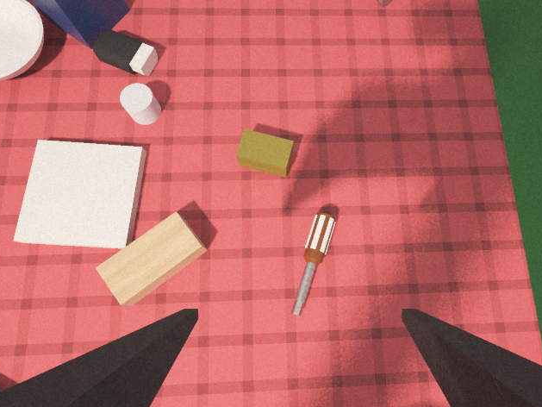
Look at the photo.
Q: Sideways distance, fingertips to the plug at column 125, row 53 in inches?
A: 5.8 left
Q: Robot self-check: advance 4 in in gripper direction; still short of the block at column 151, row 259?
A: No
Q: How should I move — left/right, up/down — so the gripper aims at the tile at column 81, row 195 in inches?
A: 6.7 left, then 2.0 up
